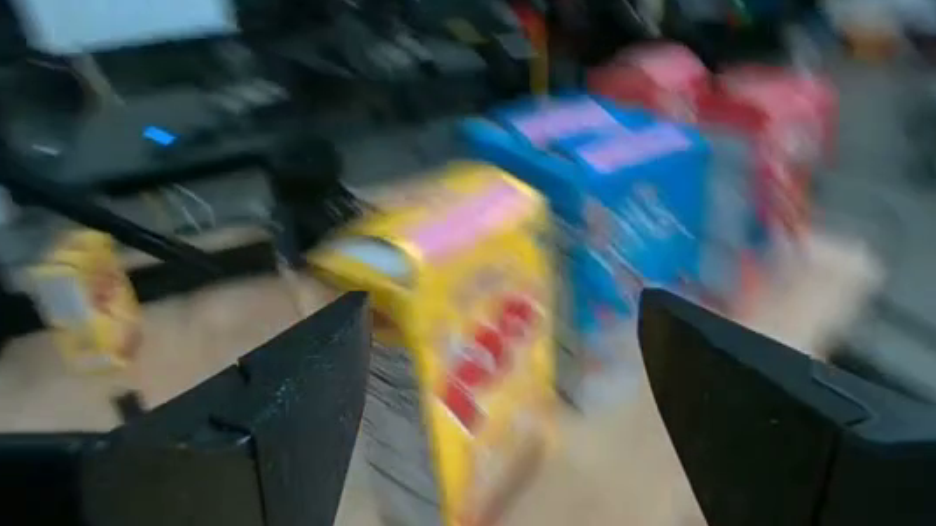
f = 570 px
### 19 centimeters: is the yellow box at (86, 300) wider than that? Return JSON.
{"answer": false}

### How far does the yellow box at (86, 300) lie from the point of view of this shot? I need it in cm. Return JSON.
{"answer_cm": 53.4}

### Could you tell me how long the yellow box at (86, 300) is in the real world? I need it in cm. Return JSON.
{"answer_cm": 14.8}

